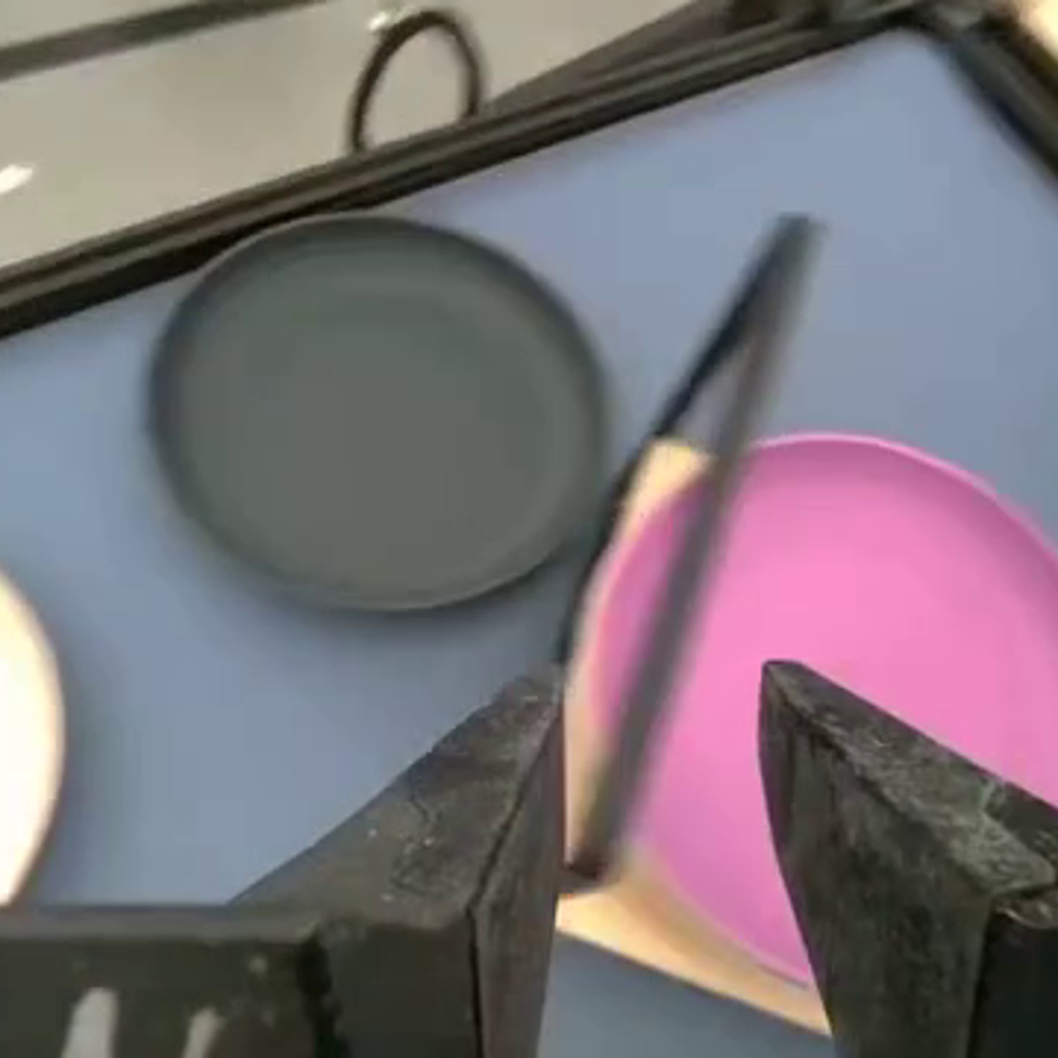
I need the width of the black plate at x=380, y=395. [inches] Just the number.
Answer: 7
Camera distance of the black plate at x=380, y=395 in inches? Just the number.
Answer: 17
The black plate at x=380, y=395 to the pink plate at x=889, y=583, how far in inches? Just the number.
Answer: 9
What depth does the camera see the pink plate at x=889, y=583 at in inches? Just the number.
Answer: 14
